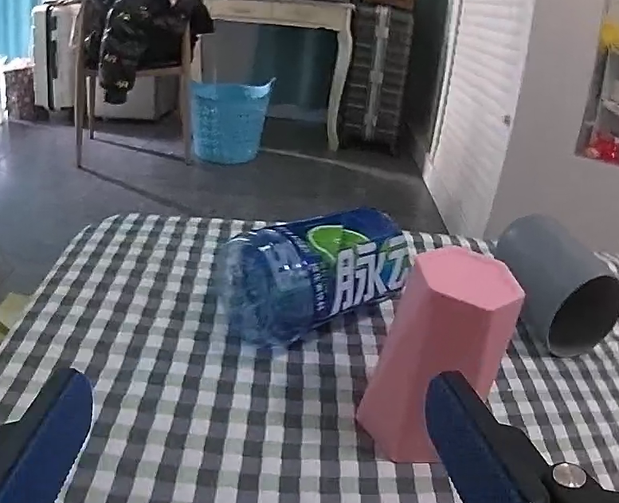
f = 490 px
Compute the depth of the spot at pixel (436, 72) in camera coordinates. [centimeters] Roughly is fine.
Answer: 215 centimeters
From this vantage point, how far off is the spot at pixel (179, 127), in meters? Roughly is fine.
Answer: 2.38 meters
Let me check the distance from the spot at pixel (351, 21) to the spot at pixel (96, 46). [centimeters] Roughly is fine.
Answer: 116 centimeters
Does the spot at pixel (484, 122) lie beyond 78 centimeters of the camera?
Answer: yes
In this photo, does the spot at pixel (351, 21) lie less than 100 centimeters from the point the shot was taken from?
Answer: no
